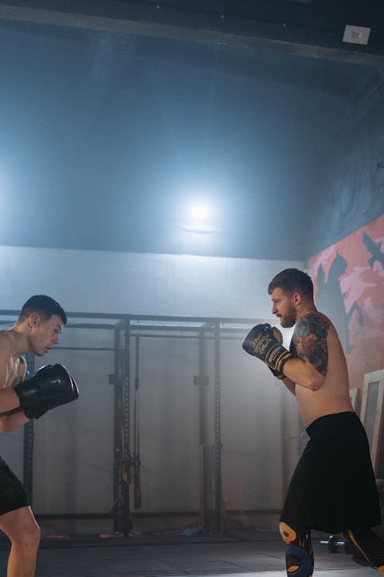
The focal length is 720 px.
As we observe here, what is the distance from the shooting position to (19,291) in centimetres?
736

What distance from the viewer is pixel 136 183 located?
24.9 ft

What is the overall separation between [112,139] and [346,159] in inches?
92.2

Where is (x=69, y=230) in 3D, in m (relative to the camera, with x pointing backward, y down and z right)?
(-7.52, -0.60, -1.28)

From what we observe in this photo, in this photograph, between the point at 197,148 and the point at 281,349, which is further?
the point at 197,148

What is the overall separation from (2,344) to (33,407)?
0.91 feet

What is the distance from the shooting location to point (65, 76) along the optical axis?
6759 mm

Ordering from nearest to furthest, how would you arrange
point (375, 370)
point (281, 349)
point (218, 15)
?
point (281, 349), point (218, 15), point (375, 370)

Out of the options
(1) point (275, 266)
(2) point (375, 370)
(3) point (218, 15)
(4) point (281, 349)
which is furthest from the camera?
(1) point (275, 266)

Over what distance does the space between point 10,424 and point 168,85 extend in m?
5.01

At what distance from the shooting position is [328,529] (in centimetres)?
254

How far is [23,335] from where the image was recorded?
8.95 ft

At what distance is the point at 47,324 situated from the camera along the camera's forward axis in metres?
2.75

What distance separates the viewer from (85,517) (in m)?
7.01

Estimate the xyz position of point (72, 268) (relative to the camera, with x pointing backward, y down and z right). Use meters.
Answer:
(-7.56, -0.21, -1.25)

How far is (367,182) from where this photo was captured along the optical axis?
699 centimetres

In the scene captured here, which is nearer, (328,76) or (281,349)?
(281,349)

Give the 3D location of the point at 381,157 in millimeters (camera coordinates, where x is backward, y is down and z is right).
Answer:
(-6765, -1178, 1713)

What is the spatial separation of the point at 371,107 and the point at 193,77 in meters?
1.68

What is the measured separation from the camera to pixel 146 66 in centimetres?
691

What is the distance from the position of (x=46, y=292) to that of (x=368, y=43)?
4197 mm

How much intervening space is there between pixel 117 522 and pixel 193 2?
4707mm
